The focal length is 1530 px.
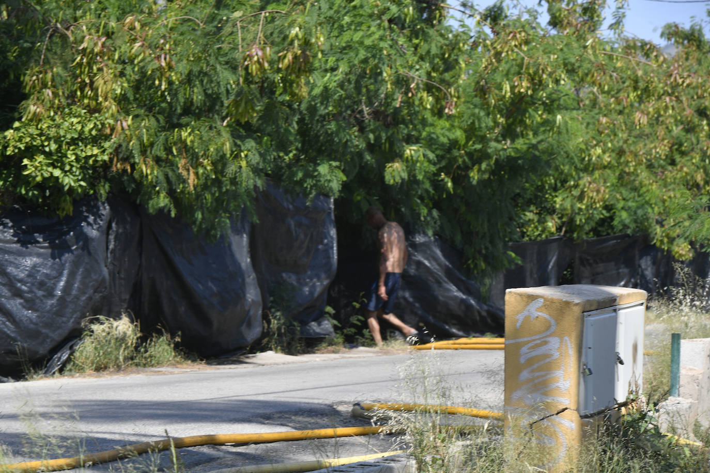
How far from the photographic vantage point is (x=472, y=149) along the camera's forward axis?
22.6 metres

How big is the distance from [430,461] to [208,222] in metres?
9.56

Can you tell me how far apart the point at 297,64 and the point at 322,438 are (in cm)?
543

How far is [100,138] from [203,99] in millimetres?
1158

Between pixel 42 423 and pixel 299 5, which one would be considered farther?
pixel 299 5

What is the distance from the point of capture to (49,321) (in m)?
15.6

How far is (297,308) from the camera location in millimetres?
21078

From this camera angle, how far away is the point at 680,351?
12875 millimetres

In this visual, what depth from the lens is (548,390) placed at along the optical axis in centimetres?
838

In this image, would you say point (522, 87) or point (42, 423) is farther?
point (522, 87)

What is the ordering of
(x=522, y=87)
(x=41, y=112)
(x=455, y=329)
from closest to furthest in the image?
1. (x=41, y=112)
2. (x=522, y=87)
3. (x=455, y=329)

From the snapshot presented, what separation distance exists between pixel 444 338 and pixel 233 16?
412 inches

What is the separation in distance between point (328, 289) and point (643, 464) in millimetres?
15790

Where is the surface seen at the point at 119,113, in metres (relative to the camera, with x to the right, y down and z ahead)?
(-2.41, -1.26, 15.64)

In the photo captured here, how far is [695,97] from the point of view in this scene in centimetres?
3334

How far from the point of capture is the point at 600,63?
25703 mm

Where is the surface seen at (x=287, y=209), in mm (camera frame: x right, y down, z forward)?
(-921, -368, 20719)

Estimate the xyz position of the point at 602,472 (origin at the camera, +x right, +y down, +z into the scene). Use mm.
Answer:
(1324, 1264, 8172)

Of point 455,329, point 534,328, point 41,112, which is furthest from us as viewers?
point 455,329

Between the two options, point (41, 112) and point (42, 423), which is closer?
point (42, 423)

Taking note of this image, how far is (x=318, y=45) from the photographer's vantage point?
14.8 meters

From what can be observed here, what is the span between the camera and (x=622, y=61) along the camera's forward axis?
97.8 feet

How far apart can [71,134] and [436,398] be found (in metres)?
7.69
